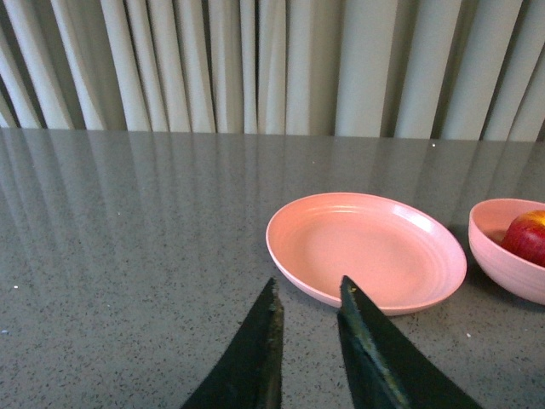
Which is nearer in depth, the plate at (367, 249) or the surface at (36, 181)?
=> the plate at (367, 249)
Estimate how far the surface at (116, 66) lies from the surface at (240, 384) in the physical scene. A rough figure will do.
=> 74 centimetres
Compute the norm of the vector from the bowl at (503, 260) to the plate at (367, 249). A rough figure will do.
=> 12 centimetres
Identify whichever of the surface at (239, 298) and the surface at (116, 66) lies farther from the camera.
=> the surface at (116, 66)
